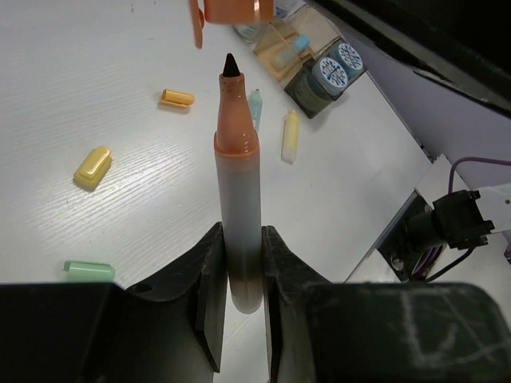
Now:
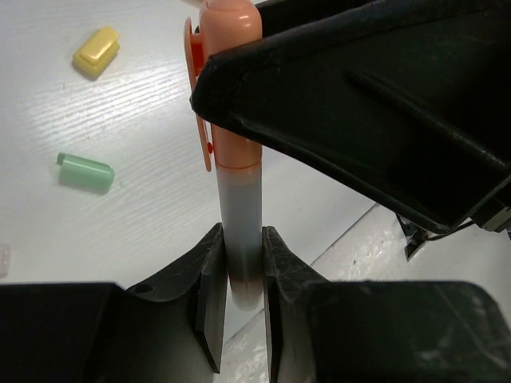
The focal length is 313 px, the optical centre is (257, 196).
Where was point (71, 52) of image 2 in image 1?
[72, 171]
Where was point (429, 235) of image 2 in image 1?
[427, 276]
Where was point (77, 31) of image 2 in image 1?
[76, 153]
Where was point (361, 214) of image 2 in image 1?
[353, 267]
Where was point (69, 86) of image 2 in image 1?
[72, 200]
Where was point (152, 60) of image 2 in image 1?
[140, 164]
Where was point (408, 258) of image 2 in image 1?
hidden
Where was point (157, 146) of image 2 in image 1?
[152, 238]
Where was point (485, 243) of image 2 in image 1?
[489, 274]
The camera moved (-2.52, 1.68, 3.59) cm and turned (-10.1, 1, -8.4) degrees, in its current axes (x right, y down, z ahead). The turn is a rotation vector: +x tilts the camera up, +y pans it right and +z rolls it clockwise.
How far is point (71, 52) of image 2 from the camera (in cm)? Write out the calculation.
In image 1: (72, 171)
Lens distortion: small
Without the rotation = (72, 171) rotated by (10.1, -1, 8.4) degrees = (67, 85)
Disparity in y = 85 - 52 = 33 px
Pixels from centre = 85 - 196 = -111 px
Depth = (focal length · move down - pixels from centre · move ahead) / disparity = (313 · 1.68 - (-111) · 3.59) / 33 = (525.84 - (-398.49)) / 33 = 924.33 / 33 = 28.0 cm
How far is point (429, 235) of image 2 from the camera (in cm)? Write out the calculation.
In image 1: (427, 276)
Lens distortion: small
Without the rotation = (427, 276) rotated by (10.1, -1, 8.4) degrees = (405, 241)
Disparity in x = 405 - 429 = -24 px
Pixels from centre = 405 - 257 = 148 px
Depth = (focal length · move right - pixels from centre · move ahead) / disparity = (313 · (-2.52) - 148 · 3.59) / (-24) = (-788.76 - 531.32) / (-24) = -1320.08 / (-24) = 55.0 cm
